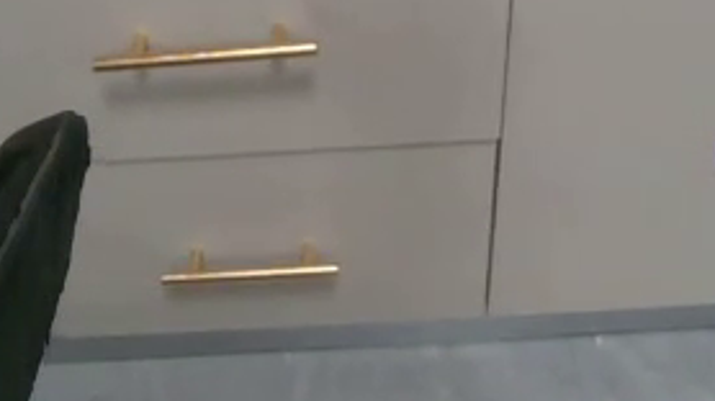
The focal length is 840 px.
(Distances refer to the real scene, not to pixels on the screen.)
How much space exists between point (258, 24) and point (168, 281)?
10.64 inches

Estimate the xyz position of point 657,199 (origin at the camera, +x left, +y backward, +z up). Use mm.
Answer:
(-246, -697, 1)

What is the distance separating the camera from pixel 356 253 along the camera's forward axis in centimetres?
73.4

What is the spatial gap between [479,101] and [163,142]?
0.789 ft

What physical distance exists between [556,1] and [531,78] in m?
0.065

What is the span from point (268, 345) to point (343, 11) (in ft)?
1.400

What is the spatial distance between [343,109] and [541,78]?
0.476 ft

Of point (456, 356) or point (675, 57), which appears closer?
point (675, 57)

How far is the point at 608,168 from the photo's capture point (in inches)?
26.32

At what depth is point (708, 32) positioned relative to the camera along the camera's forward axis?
22.71 inches

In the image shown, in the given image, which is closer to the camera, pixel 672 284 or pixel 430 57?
pixel 430 57

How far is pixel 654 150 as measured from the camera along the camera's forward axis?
65.6 centimetres

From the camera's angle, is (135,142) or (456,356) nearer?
(135,142)

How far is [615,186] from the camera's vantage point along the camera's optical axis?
0.685 metres

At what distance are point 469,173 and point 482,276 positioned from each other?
0.132 m

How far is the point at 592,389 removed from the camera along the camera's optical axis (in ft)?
2.699

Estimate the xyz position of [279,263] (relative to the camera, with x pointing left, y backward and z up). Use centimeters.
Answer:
(7.0, -73.8, -5.5)

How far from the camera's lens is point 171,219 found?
700mm

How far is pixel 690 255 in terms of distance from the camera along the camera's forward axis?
2.457 feet

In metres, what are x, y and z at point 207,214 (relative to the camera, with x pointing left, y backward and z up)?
(0.125, -0.696, -0.011)

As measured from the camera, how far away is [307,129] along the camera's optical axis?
63.1 cm
